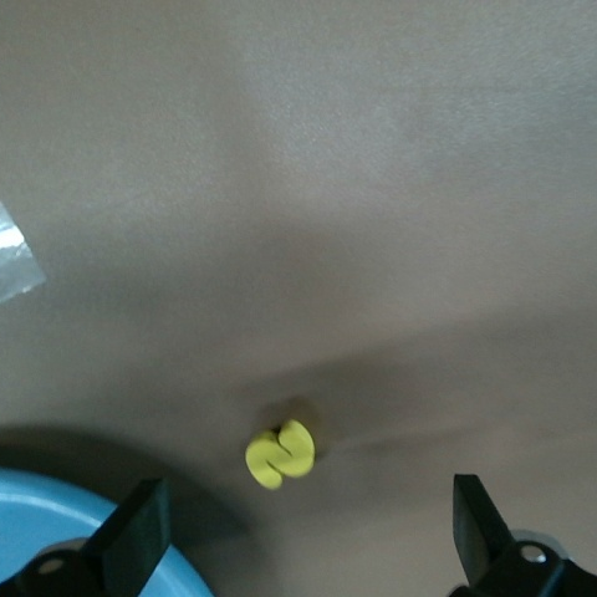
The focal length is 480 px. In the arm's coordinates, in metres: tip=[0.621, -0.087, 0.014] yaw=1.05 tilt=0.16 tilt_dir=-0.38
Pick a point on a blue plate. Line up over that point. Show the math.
Blue plate: at (4, 515)
Going straight down, the gripper lands at: (314, 460)
Offset right in the picture ~ -0.117 m
Offset up in the picture ~ -0.017 m
Picture right, in the arm's axes = (cos(yaw), sin(yaw)) = (cos(1.05), sin(1.05)) = (0.498, 0.867)
Picture up, in the arm's axes = (-sin(yaw), cos(yaw)) = (-0.867, 0.498)
Move = offset right * picture right + offset up * picture up = -0.117 * (0.498, 0.867) + (-0.017) * (-0.867, 0.498) = (-0.044, -0.110) m
Target = tip + move = (0.621, -0.087) + (-0.044, -0.110) = (0.577, -0.197) m
Length of the move = sqrt((-0.044)**2 + (-0.110)**2) = 0.118 m
Lined up already (within 0.02 m)? 0.118 >= 0.02, so no
